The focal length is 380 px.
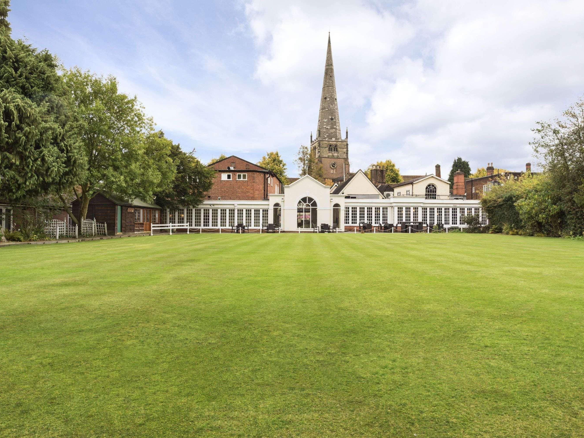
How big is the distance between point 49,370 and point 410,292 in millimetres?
4772

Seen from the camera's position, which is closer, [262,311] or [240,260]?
[262,311]

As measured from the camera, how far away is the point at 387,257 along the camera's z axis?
1094 centimetres

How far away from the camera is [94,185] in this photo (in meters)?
24.6

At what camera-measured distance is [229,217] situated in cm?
3759

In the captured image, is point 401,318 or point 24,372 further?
point 401,318

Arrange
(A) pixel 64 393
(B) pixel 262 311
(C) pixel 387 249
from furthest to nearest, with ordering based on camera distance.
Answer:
1. (C) pixel 387 249
2. (B) pixel 262 311
3. (A) pixel 64 393

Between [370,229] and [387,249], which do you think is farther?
[370,229]

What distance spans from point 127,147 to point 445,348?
2485 cm

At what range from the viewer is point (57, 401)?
2678 millimetres

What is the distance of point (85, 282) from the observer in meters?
7.16

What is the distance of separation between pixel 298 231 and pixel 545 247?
23.1 m

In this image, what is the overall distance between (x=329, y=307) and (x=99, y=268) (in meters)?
6.29

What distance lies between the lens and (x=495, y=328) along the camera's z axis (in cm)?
413

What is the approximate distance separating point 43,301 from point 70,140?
653 inches

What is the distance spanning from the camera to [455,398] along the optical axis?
2.62 meters

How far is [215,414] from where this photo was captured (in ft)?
8.15

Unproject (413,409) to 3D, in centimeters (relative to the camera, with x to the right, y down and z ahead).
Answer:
(81, 127, 249)

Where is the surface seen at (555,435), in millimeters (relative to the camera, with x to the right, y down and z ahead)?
(1567, 1285, 2191)

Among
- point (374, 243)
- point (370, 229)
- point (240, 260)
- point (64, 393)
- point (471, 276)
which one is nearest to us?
point (64, 393)

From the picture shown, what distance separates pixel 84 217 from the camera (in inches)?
1023

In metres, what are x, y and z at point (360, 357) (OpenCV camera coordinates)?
(0.62, 1.25, 3.38)

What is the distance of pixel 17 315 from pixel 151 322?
1.81 meters
